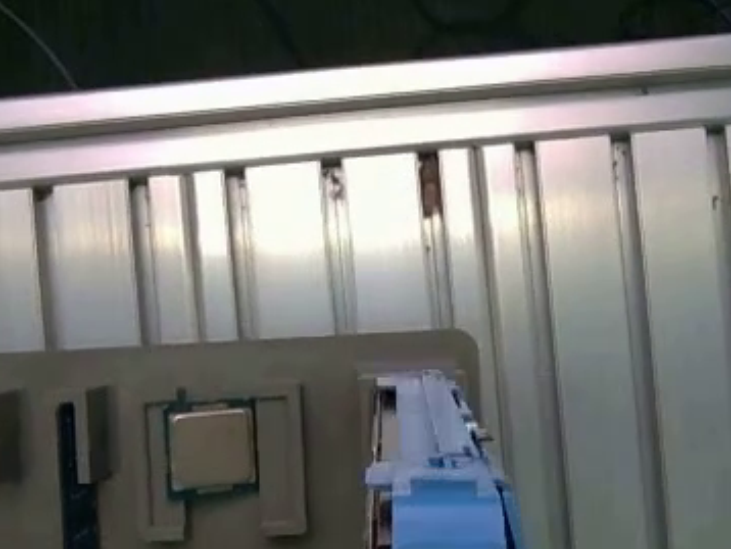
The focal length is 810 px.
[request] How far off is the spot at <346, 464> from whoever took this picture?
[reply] 320 mm.
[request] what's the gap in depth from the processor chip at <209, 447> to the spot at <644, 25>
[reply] 873 mm.
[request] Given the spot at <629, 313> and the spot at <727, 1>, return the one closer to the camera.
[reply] The spot at <629, 313>.
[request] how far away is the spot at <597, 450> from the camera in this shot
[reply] 330 mm.
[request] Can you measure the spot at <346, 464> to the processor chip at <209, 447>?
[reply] 54 mm.
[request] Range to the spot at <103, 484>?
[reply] 322 mm.
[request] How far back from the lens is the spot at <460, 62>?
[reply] 336 mm.
